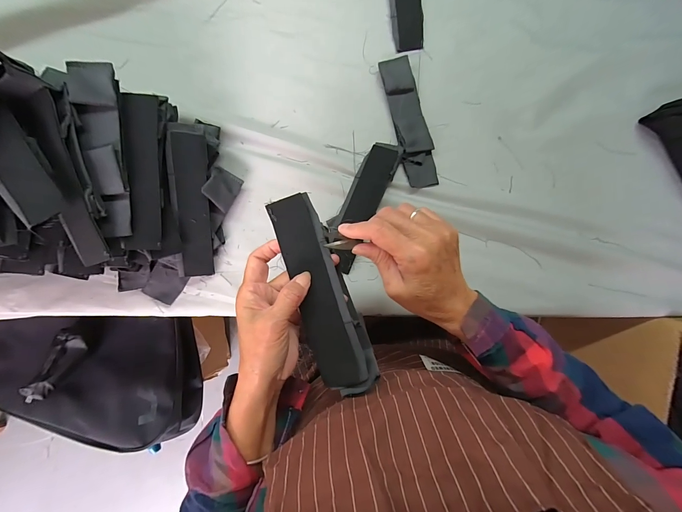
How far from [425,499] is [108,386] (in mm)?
819

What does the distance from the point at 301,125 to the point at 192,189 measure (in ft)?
0.60

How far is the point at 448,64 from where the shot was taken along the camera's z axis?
17.49 inches

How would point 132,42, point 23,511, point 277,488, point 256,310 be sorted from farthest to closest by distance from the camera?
point 23,511 → point 132,42 → point 256,310 → point 277,488

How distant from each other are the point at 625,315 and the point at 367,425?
423mm

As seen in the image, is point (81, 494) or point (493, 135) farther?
point (81, 494)

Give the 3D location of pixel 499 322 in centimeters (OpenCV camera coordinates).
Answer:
(14.4, 6.1, 26.4)

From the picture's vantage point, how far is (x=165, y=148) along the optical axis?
36.8 centimetres

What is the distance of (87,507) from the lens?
3.723 ft

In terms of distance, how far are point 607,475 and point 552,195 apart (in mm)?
361

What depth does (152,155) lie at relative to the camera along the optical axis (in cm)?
34.9

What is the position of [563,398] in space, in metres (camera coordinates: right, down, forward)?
(0.199, 0.128, 0.259)

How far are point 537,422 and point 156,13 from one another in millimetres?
718

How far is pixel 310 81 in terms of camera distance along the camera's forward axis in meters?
0.46

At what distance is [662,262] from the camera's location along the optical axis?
0.41 metres

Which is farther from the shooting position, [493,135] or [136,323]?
[136,323]

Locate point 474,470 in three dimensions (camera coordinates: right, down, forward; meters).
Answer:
(0.078, 0.125, 0.169)

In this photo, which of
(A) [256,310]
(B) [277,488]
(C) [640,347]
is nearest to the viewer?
(B) [277,488]

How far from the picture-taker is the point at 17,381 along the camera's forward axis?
69.5cm

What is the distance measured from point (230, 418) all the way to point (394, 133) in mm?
409

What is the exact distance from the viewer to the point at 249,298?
0.26 meters

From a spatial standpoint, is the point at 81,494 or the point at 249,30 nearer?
the point at 249,30

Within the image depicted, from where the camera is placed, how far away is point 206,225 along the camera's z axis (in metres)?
0.39
